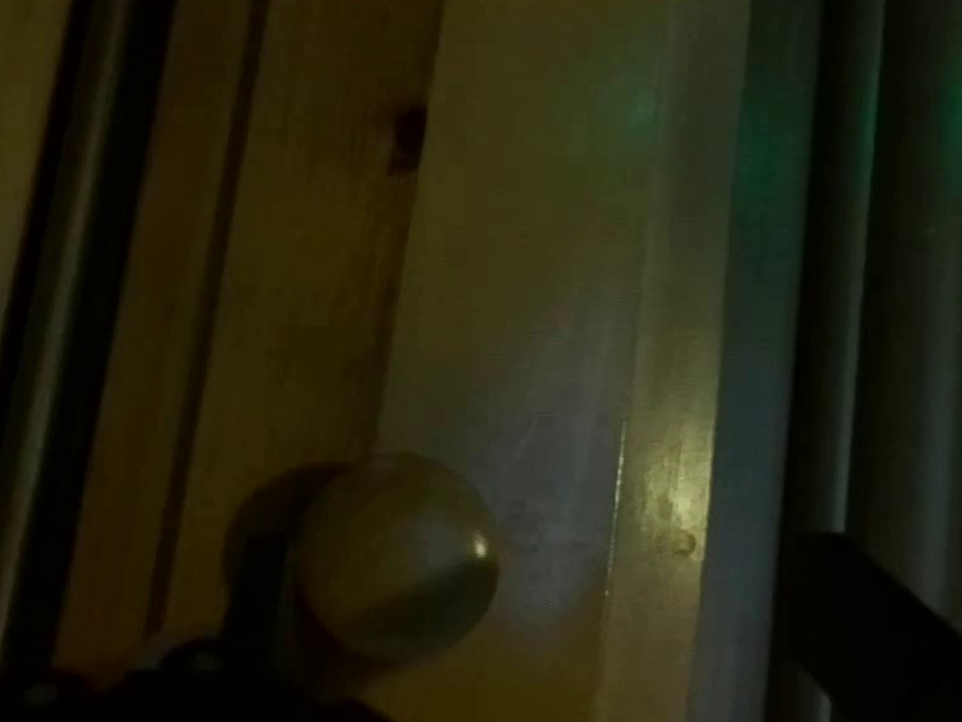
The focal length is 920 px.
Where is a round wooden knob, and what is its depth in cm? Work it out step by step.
Position in the image: (396, 548)
Edge pixels: (326, 630), (470, 485)
Span in pixels = √((470 - 326)² + (630 - 485)²) = 204 px
Real span ≈ 4.5 cm
Depth = focal length · real span / span in pixels = 920 · 4.5 / 204 = 20.3 cm
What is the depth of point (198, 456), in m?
0.230
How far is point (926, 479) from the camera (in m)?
0.237
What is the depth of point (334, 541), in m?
0.202
